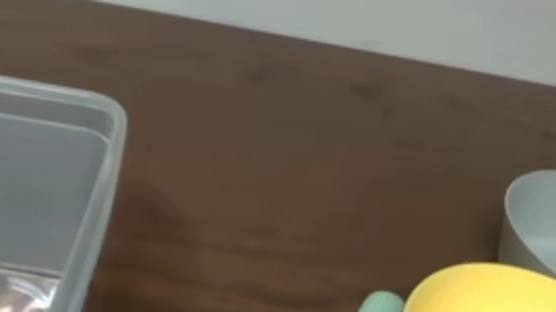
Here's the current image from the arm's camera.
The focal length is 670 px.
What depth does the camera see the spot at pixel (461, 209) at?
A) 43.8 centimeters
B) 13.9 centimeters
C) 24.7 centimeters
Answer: A
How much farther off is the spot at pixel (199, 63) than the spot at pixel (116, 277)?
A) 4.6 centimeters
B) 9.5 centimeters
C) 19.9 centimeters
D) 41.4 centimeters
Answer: C
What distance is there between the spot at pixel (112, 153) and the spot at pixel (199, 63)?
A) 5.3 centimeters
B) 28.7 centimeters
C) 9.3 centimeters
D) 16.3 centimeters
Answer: B
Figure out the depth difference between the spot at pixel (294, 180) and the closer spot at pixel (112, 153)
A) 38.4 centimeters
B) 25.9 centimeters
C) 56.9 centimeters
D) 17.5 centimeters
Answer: D
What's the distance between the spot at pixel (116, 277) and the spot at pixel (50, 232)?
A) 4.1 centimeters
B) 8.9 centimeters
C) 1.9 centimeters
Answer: A
